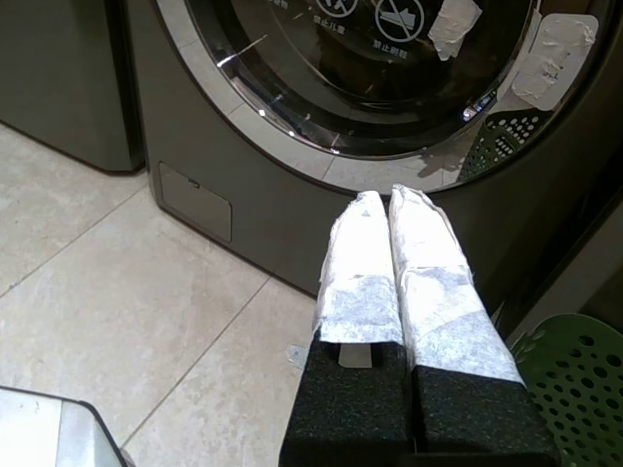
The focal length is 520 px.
the surface at column 417, row 148 depth: 621 mm
camera proximity the surface at column 58, row 346 vs the surface at column 531, row 71: the surface at column 531, row 71
distance from camera to the surface at column 483, row 88: 539 mm
